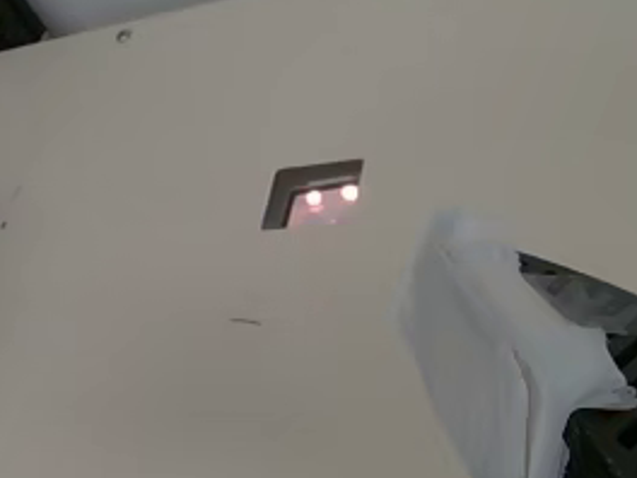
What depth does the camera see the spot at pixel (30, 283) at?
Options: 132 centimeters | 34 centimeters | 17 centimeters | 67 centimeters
67 centimeters
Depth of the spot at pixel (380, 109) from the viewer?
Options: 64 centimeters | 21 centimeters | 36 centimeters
64 centimeters
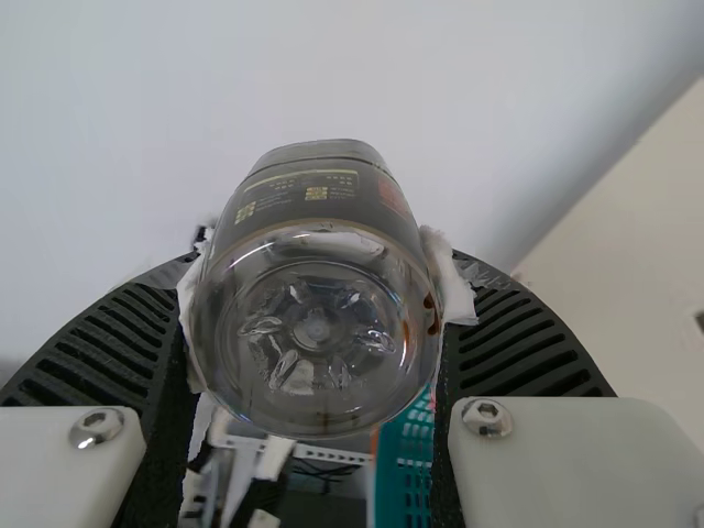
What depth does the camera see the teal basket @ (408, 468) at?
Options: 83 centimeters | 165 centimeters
83 centimeters
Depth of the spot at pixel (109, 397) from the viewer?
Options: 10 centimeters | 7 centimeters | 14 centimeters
7 centimeters
